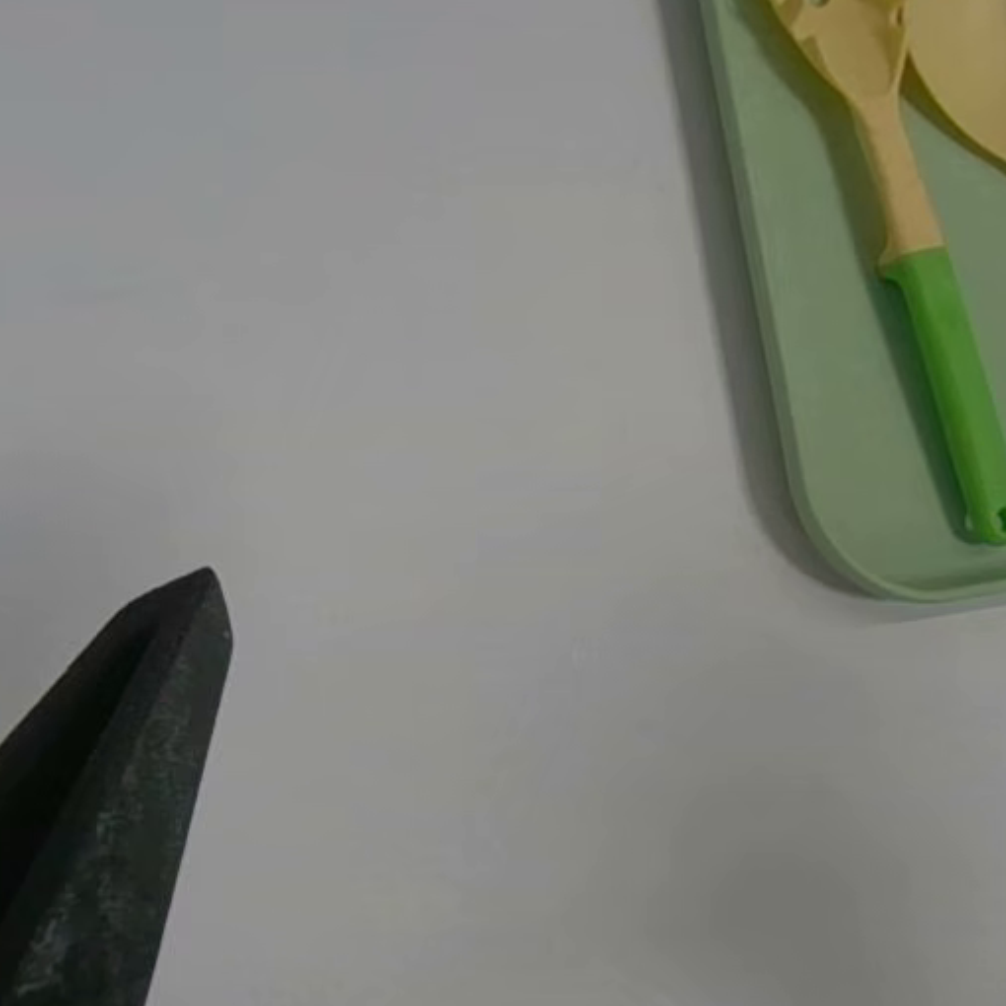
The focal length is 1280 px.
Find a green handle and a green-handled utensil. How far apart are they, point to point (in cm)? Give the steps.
Green handle: pixel (922, 273), depth ≈ 32.0 cm
Green-handled utensil: pixel (825, 16), depth ≈ 32.2 cm
Gap across the image ≈ 7.0 cm
Depth gap = 32.2 - 32.0 = 0.2 cm
Total distance = sqrt(gap across the image^2 + depth gap^2) = sqrt(7.0^2 + 0.2^2) = 7.0 cm
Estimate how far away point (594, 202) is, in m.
0.312
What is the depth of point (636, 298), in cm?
31.3
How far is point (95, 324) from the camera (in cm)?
27.4
